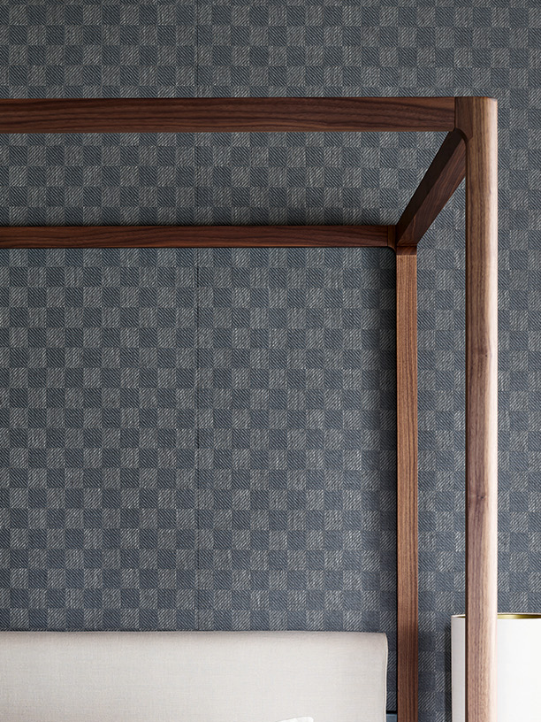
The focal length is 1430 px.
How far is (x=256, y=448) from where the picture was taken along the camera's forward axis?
4.22 meters

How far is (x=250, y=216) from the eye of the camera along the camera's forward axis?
431cm

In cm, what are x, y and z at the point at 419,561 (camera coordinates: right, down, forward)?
(44, 59, 420)

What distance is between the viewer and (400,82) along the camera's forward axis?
4.38m

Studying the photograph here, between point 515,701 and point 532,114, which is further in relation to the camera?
point 532,114

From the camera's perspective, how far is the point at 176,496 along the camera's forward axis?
4200 mm

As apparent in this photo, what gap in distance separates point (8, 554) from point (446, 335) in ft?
4.73

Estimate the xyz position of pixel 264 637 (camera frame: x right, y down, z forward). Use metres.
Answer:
(-0.01, 0.79, 4.05)

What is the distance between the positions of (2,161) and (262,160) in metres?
0.76

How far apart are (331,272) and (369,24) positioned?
73 cm

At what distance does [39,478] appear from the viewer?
165 inches

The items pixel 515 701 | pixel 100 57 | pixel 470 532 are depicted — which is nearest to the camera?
pixel 470 532

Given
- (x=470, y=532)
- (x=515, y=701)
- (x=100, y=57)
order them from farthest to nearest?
(x=100, y=57) → (x=515, y=701) → (x=470, y=532)

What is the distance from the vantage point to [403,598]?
4081mm

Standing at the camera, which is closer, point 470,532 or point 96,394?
point 470,532

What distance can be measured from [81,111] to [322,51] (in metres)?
1.94

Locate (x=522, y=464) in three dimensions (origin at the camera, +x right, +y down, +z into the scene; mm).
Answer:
(739, 307, 4237)

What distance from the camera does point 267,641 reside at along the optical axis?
405 centimetres

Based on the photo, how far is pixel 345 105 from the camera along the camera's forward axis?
8.45 ft

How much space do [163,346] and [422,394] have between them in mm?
773

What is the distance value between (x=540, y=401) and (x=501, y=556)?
1.53 feet

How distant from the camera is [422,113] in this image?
2597mm
